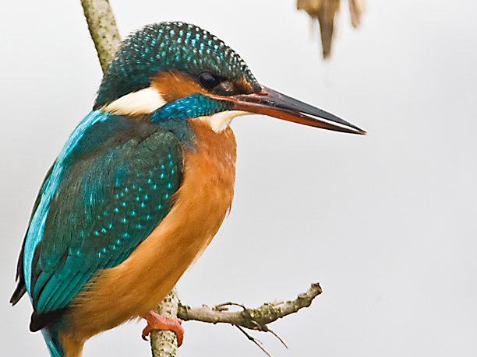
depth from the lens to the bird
Roughly 37.1 cm.
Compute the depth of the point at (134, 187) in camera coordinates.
The point at (134, 187) sits about 37.0 cm away.
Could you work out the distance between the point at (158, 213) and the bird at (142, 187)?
About 1.0 cm, straight-line.
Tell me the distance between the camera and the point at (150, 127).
37.5 cm, roughly.
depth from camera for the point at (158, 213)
The point at (158, 213) sits about 37.3 cm away.
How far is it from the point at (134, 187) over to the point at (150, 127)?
Best guess: 1.9 cm.
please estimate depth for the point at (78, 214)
37.0 cm, roughly.
